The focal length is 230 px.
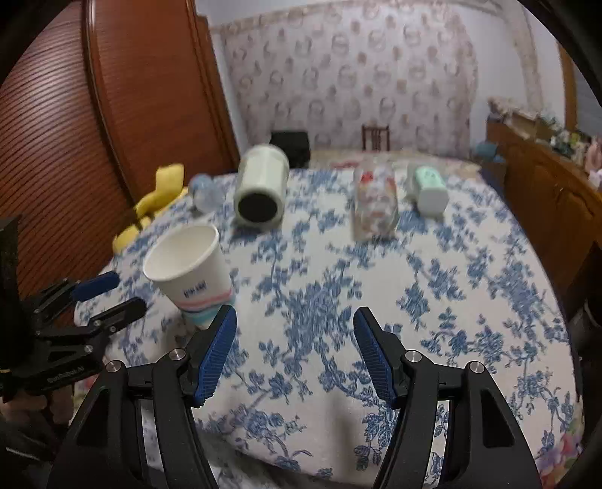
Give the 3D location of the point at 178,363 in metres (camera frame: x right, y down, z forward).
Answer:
(-0.042, 0.041, 0.069)

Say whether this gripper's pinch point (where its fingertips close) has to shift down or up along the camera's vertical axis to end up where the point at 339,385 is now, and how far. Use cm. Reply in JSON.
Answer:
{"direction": "down", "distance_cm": 6.2}

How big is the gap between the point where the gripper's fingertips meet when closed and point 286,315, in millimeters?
80

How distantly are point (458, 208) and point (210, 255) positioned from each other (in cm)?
34.2

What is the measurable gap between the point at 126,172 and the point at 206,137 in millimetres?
568

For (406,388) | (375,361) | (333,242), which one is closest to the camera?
(406,388)

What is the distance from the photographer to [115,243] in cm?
60.5

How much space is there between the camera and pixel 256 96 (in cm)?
185.2

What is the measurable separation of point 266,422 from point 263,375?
0.040 metres

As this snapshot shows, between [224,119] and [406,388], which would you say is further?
[224,119]

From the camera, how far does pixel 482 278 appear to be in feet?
0.604

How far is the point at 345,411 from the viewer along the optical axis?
0.128m

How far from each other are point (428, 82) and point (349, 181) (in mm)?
1841

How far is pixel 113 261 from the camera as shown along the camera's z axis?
339 millimetres

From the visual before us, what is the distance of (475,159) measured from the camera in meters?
1.275

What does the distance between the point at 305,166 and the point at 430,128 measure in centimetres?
129.3

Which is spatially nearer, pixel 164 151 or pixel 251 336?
pixel 251 336

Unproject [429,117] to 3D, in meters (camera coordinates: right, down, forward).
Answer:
(1.154, -1.124, 1.499)

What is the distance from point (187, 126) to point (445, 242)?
48.36 inches

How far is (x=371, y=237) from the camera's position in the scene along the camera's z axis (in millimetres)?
270

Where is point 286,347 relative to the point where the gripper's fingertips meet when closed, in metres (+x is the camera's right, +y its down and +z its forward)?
(-0.008, 0.044, 0.050)

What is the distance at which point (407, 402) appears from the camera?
0.172ft

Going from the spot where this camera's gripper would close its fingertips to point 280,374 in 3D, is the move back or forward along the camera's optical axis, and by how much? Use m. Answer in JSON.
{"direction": "forward", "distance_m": 0.031}

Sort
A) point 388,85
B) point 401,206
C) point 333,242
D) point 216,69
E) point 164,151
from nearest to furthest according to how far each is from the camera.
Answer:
point 333,242 < point 401,206 < point 164,151 < point 388,85 < point 216,69

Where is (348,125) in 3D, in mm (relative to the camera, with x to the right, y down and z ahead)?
(479, -1103, 1822)

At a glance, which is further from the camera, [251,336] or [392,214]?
[392,214]

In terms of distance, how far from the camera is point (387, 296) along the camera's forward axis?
0.200 meters
